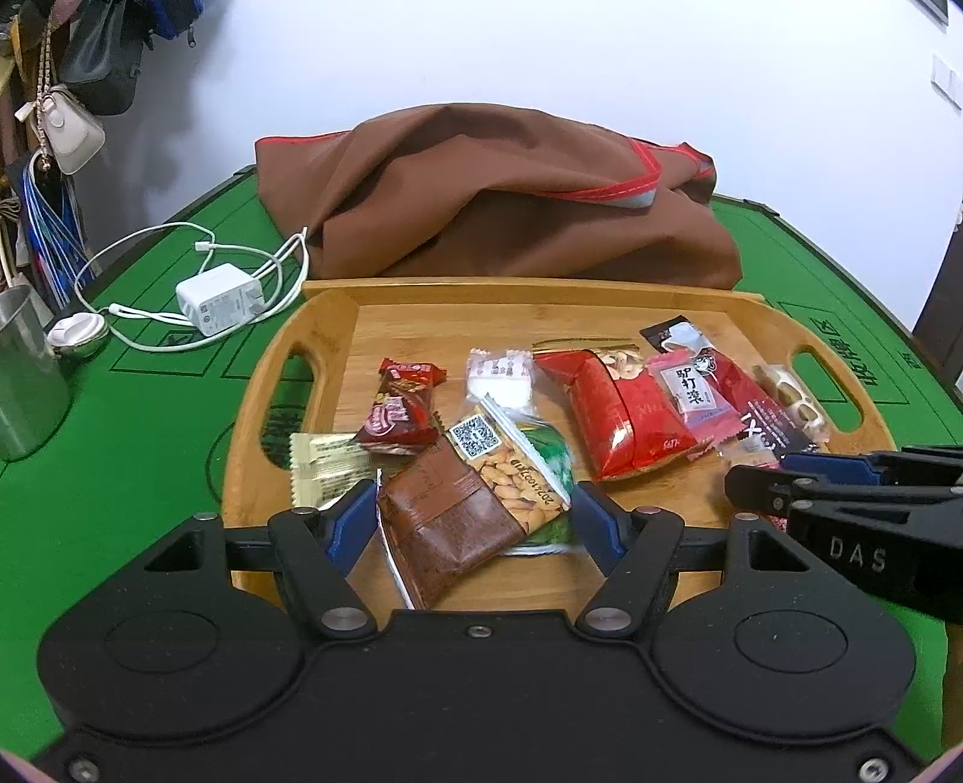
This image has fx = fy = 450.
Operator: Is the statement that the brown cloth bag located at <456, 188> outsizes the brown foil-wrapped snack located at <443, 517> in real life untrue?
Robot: no
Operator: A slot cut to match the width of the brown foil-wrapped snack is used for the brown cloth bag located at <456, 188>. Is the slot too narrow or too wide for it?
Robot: too narrow
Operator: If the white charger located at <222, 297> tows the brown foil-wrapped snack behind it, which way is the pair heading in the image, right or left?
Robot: left
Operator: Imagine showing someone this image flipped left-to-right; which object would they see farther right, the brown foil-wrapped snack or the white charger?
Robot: the white charger
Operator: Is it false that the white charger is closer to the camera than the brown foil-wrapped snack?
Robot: yes
